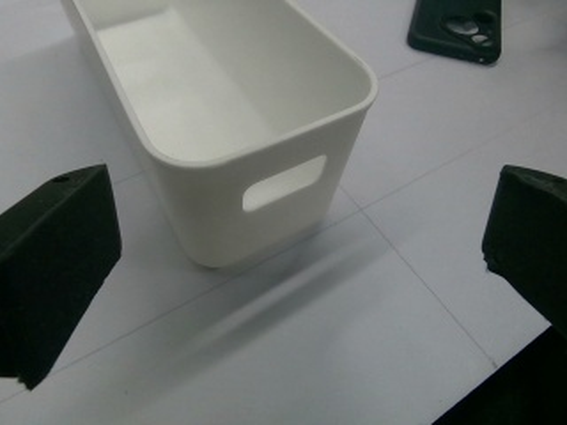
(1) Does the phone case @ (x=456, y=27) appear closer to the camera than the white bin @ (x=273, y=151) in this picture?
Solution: No
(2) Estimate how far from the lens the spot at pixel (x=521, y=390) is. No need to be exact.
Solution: 18 cm
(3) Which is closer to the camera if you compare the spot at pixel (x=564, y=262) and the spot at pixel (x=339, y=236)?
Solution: The spot at pixel (x=564, y=262)
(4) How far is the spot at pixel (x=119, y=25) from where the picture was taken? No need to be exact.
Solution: 33 cm
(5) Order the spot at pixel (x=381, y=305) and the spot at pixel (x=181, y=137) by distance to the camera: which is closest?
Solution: The spot at pixel (x=381, y=305)
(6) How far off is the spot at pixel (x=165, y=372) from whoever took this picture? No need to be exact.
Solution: 18 cm
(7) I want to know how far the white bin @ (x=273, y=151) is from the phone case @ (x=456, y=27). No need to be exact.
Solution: 29 cm
